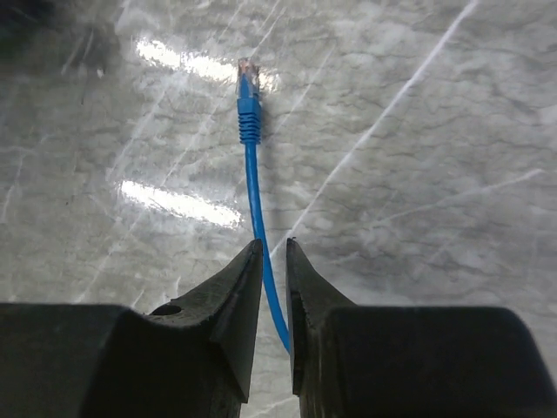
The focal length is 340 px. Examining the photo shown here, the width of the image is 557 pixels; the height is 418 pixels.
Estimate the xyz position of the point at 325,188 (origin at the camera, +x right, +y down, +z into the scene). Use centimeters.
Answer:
(2.3, -1.0, 19.2)

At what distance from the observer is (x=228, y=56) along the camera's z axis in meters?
0.183

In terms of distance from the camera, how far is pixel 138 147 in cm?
19.7

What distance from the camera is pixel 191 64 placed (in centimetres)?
18.6

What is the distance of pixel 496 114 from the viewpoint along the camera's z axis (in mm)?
177

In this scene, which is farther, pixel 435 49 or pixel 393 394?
pixel 435 49

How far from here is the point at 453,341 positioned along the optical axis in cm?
3.1

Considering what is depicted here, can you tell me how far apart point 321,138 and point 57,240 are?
0.575ft

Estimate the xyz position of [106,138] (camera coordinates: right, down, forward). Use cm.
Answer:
(-10.4, -4.0, 19.8)

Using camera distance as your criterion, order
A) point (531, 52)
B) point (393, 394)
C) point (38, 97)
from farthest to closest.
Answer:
point (38, 97) → point (531, 52) → point (393, 394)

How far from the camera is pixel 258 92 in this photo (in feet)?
0.608

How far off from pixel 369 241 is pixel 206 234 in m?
0.095

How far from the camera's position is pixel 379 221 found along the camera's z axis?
19.3cm

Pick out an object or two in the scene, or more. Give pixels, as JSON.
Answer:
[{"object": "blue cable", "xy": [253, 188]}]

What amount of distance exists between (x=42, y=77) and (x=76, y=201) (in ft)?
0.240

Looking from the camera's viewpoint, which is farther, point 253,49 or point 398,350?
point 253,49

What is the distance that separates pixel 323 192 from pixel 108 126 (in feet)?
0.425

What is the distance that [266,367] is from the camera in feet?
0.715
